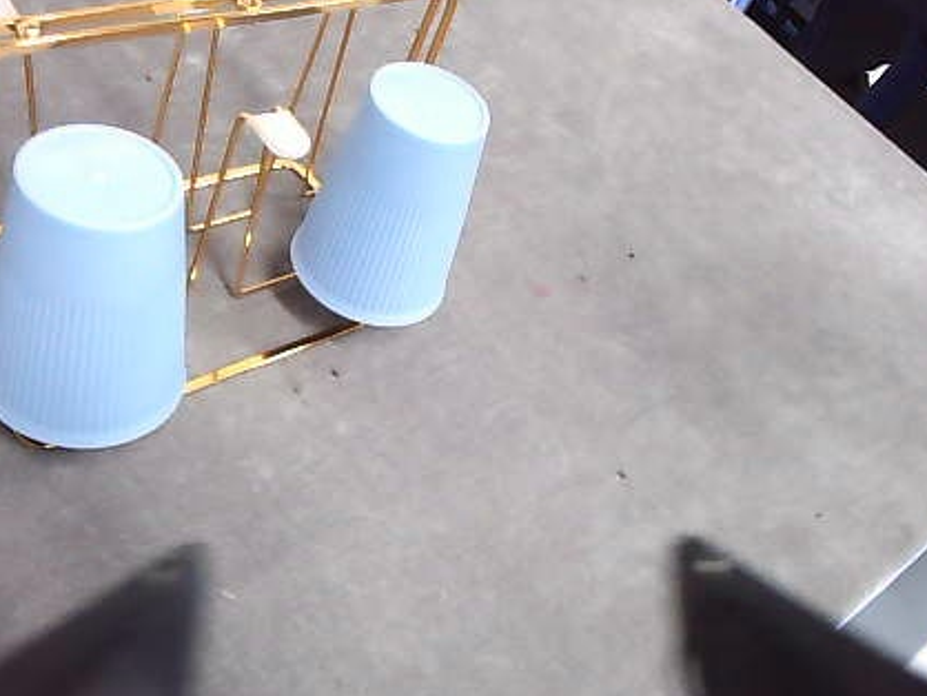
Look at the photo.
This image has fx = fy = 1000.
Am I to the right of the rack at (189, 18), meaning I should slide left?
Yes
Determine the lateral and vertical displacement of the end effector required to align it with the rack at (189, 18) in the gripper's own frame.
Move 9.5 centimetres left and 6.2 centimetres up.
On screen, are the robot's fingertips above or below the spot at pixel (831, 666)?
In the photo, the robot's fingertips are above the spot at pixel (831, 666).
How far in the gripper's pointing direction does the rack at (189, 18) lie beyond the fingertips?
It's 29.3 centimetres.
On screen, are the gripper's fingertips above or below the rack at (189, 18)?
In the camera image, the gripper's fingertips are below the rack at (189, 18).
